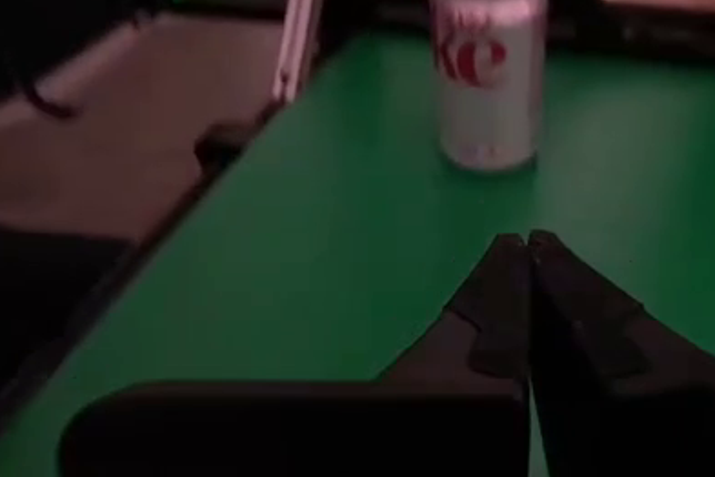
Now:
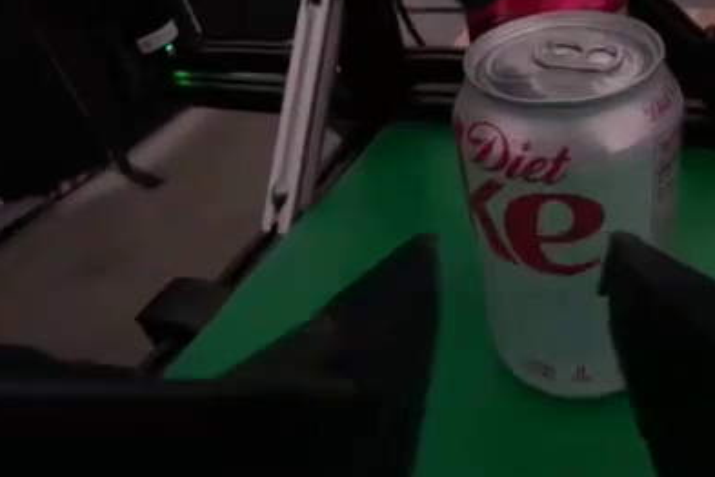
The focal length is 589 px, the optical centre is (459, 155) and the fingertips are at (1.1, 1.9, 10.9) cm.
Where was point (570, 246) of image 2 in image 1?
[488, 71]
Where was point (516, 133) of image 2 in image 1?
[465, 7]
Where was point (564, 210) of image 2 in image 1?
[487, 50]
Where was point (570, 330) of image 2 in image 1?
[487, 123]
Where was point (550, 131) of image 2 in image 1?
[482, 8]
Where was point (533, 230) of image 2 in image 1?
[471, 60]
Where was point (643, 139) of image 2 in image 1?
[526, 16]
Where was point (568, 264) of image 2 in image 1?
[487, 82]
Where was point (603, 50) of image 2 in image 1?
out of view
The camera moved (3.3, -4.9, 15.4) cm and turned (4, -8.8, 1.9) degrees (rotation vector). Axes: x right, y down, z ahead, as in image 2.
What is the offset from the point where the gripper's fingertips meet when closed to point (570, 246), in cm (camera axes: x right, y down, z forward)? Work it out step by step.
In image 1: (488, 71)
Lens distortion: small
With the camera's turn undone = (488, 71) rotated by (-4, 8.8, -1.9) degrees = (577, 109)
Parallax in y = 109 - 246 = -137 px
Pixels from centre = 109 - 155 = -46 px
Depth = (focal length · move down - pixels from centre · move ahead) / parallax = (589 · (-4.9) - (-46) · 15.4) / (-137) = (-2886.1 - (-708.4)) / (-137) = -2177.7 / (-137) = 15.9 cm
Right of the camera = (x - centre x) · depth / focal length = (570 - 459) · 15.9 / 589 = 3.0 cm
Down from the camera = (y - centre y) · depth / focal length = (246 - 155) · 15.9 / 589 = 2.5 cm
Offset = (right, down, depth) - fingertips = (3.0, 2.5, 15.9) - (1.1, 1.9, 10.9) = (1.9, 0.6, 5.0) cm
Is that point where the fingertips would close? no
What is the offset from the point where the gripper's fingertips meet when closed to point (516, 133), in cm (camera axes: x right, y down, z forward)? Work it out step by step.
In image 1: (465, 7)
Lens distortion: small
With the camera's turn undone = (465, 7) rotated by (-4, 8.8, -1.9) degrees = (551, 47)
Parallax in y = 47 - 133 = -86 px
Pixels from centre = 47 - 155 = -108 px
Depth = (focal length · move down - pixels from centre · move ahead) / parallax = (589 · (-4.9) - (-108) · 15.4) / (-86) = (-2886.1 - (-1663.2)) / (-86) = -1222.9 / (-86) = 14.2 cm
Right of the camera = (x - centre x) · depth / focal length = (516 - 459) · 14.2 / 589 = 1.4 cm
Down from the camera = (y - centre y) · depth / focal length = (133 - 155) · 14.2 / 589 = -0.5 cm
Offset = (right, down, depth) - fingertips = (1.4, -0.5, 14.2) - (1.1, 1.9, 10.9) = (0.3, -2.4, 3.3) cm
Is that point where the fingertips would close? no
